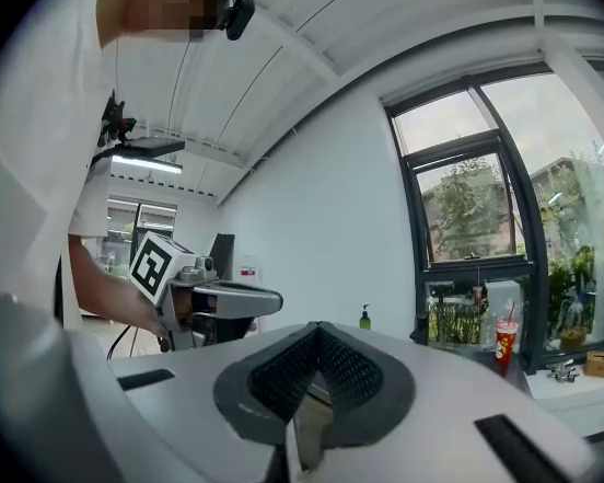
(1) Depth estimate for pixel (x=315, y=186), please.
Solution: 4.7 feet.
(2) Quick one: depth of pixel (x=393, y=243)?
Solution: 2.9 feet.
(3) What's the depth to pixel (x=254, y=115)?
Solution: 5.4 feet.
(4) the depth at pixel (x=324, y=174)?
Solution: 4.4 feet.
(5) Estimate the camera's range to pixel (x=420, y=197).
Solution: 3.2 feet.
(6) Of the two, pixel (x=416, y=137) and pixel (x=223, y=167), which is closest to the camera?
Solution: Pixel (x=416, y=137).
